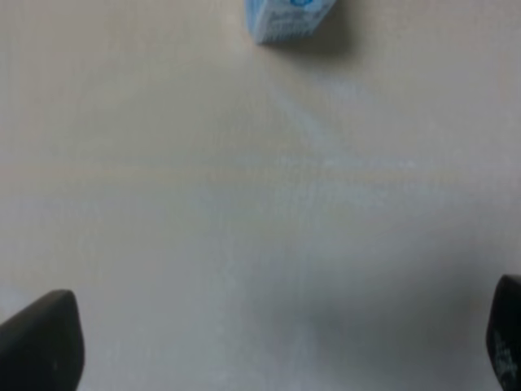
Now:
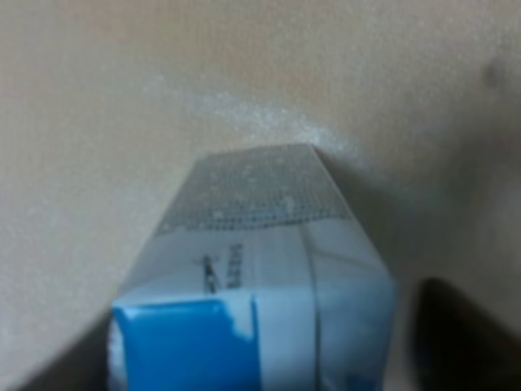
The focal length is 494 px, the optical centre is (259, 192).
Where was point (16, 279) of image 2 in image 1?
[157, 10]
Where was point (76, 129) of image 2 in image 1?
out of view
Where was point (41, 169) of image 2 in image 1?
out of view
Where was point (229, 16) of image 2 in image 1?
out of view
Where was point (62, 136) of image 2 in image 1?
out of view
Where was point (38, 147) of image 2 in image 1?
out of view
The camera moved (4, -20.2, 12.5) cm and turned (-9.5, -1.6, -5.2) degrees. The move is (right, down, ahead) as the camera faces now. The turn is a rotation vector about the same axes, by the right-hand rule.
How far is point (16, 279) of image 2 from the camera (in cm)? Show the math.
Match in image 1: (157, 10)
Lens distortion: small
Without the rotation = (157, 10) rotated by (9.5, 1.6, 5.2) degrees = (186, -98)
Disparity in y = -98 − 279 = -377 px
Pixels from centre = -98 − 192 = -290 px
Depth = (focal length × move down − pixels from centre × move ahead) / disparity = (494 × (-20.2) − (-290) × 12.5) / (-377) = (-9978.8 − (-3625)) / (-377) = -6353.8 / (-377) = 16.9 cm
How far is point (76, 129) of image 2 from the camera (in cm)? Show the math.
Match in image 1: out of view, so can't triangulate
Depth ≈ 16.1 cm
